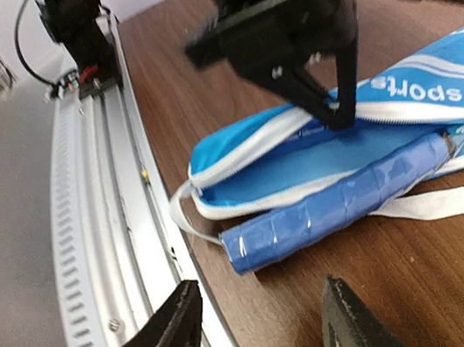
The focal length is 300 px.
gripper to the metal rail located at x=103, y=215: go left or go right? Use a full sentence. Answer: To bring the tool in line with the metal rail located at x=103, y=215, nudge it left.
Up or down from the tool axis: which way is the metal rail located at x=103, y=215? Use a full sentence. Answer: In the gripper's own frame, pointing straight at the metal rail located at x=103, y=215 requires the gripper to move down.
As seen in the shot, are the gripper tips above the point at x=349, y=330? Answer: Yes.
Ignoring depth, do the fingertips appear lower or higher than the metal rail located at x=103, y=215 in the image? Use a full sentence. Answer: In the image, the fingertips appear lower than the metal rail located at x=103, y=215.
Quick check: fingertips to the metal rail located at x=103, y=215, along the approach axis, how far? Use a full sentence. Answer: To be level with the metal rail located at x=103, y=215, the gripper must still advance 12.1 cm.
